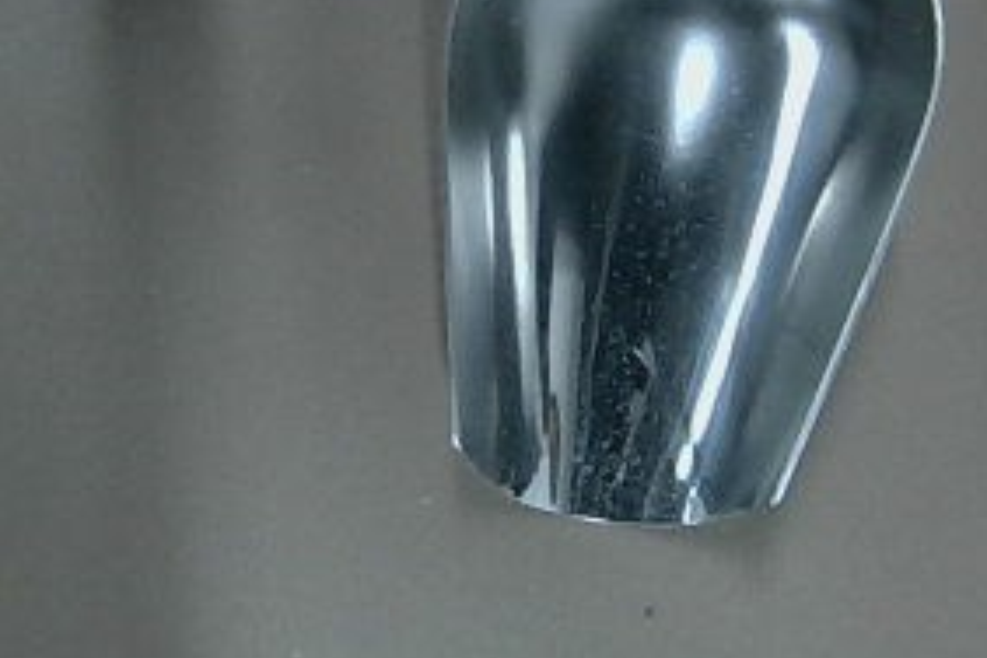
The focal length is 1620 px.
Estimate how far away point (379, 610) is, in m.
0.36
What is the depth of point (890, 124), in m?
0.33
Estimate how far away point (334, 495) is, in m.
0.36
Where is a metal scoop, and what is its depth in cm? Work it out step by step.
Pixel: (694, 22)
Edge pixels: (456, 3), (936, 3)
Apparent size = 936 - 456 = 480 px
Real size ~ 9.5 cm
Depth = focal length * real size / apparent size = 1620 * 9.5 / 480 = 32.1 cm
